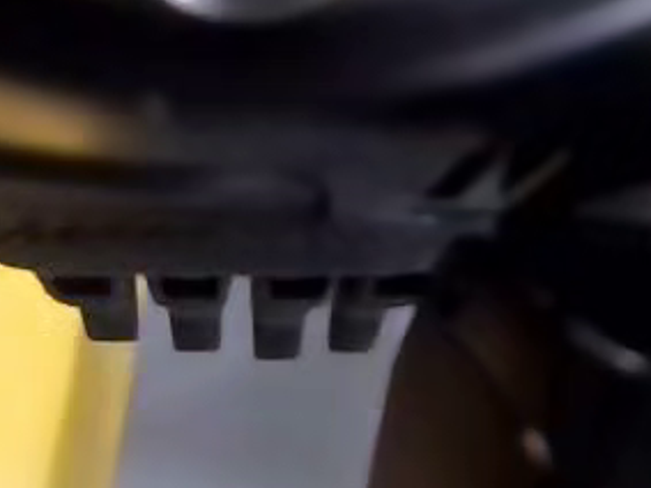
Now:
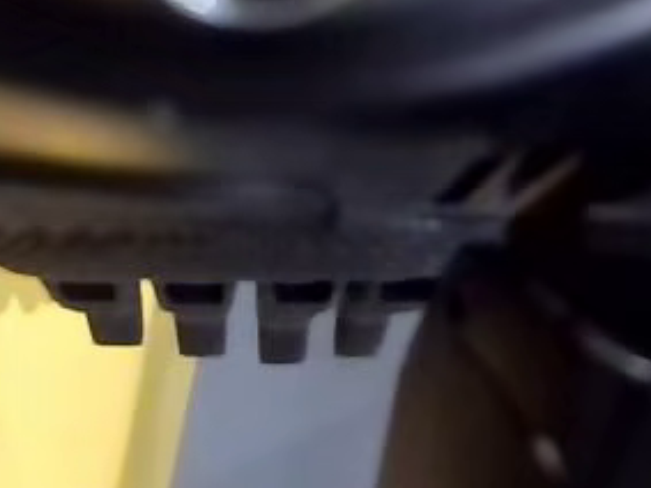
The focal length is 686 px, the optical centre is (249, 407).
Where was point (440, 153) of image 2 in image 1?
on the gripper
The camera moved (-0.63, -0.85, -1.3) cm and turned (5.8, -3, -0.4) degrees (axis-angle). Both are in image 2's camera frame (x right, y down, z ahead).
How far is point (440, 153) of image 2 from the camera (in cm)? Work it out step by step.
Match in image 1: it moves with the camera, so can't triangulate
Depth ≈ 5.1 cm
